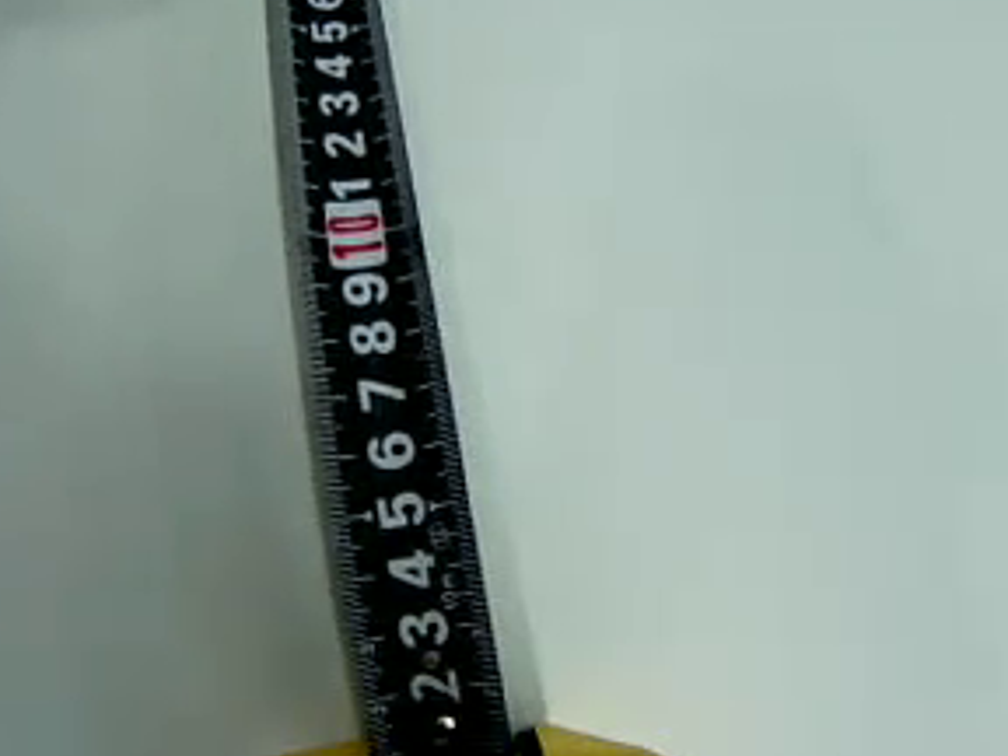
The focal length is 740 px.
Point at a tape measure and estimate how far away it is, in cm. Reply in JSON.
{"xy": [383, 414], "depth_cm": 12.2}
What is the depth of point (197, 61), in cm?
15.4
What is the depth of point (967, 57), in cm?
15.6
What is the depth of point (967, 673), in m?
0.13
